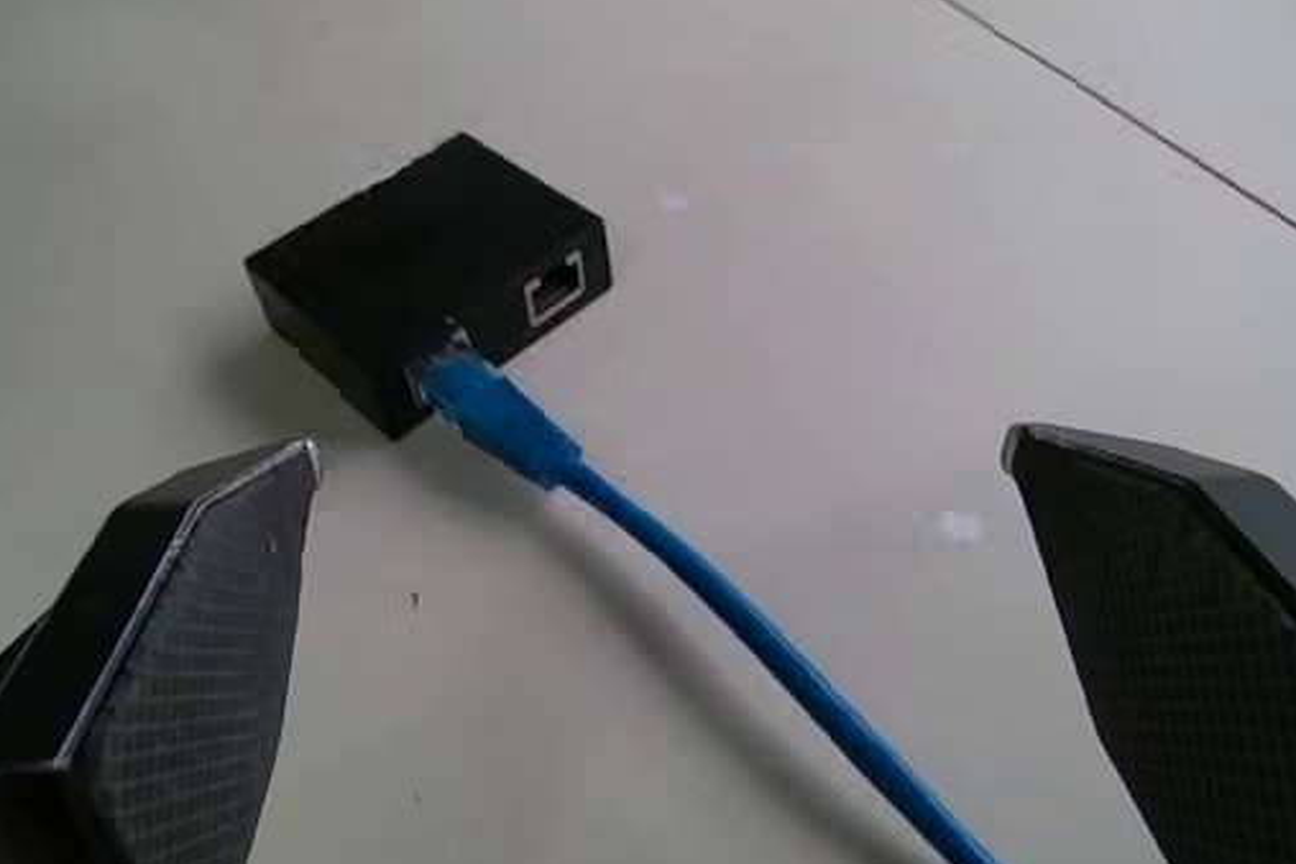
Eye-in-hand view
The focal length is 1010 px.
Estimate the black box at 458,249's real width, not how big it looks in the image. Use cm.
about 5.6 cm
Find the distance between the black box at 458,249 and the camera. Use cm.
about 18.5 cm
